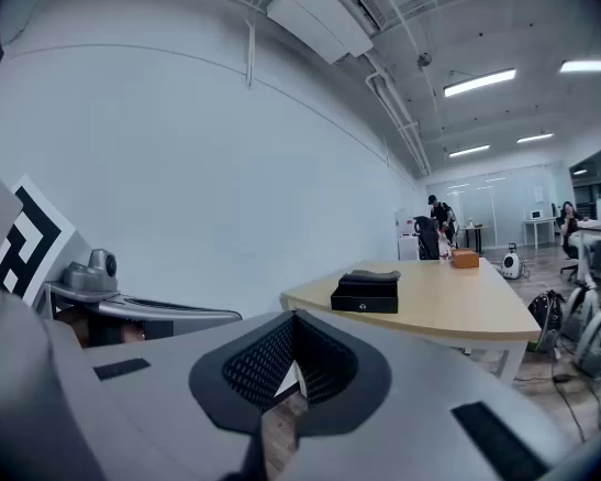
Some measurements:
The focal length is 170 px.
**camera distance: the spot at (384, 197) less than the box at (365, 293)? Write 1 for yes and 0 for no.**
0

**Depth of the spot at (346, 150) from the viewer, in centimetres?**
150.9 cm.

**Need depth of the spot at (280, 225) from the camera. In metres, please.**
About 0.909 m from the camera.

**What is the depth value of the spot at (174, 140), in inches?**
It's roughly 21.2 in from the lens.

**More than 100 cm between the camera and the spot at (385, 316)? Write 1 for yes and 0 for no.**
0

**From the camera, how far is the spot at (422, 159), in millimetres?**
Roughly 3323 mm from the viewpoint.

